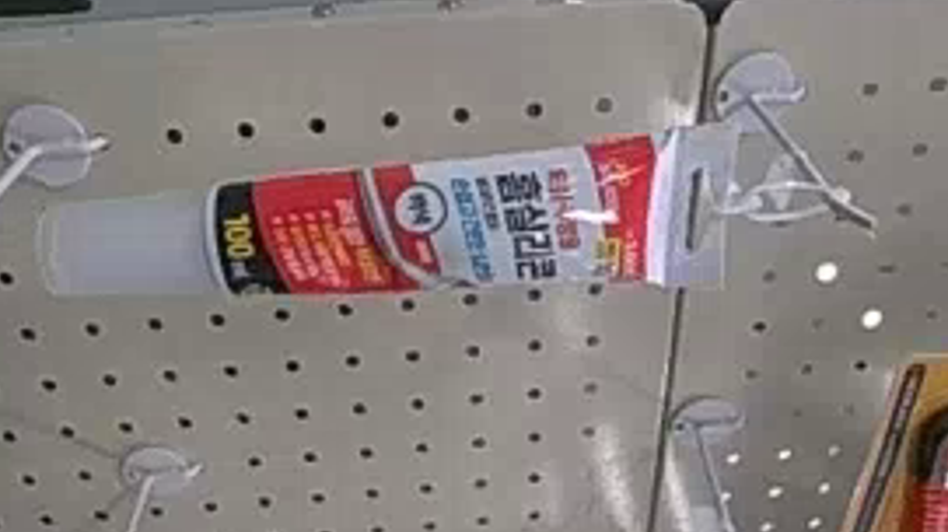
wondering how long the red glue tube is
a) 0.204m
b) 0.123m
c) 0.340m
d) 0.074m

a

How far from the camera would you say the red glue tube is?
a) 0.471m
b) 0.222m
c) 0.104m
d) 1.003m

b

